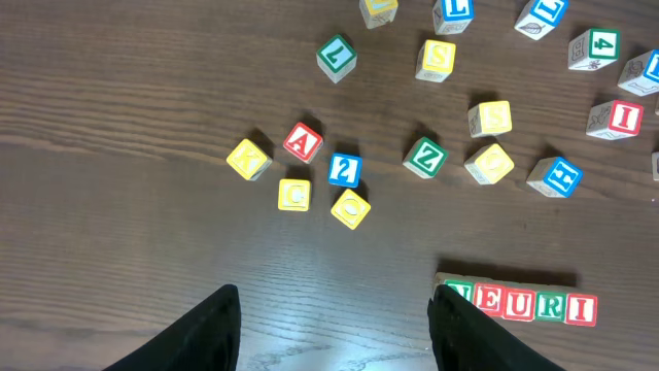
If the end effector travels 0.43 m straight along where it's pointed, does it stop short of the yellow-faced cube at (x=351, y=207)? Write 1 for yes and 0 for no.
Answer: 0
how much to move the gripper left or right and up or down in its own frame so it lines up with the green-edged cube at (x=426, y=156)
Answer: 0.093 m to the right, then 0.046 m down
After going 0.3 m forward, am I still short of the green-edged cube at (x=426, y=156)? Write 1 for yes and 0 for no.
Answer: 0
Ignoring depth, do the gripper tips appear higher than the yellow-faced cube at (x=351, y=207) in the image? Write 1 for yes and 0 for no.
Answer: 0
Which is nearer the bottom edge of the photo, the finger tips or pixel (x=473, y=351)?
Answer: Pixel (x=473, y=351)
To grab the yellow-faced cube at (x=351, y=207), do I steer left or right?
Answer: Right
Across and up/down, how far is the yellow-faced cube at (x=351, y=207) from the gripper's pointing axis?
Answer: 0.020 m to the right, then 0.091 m down
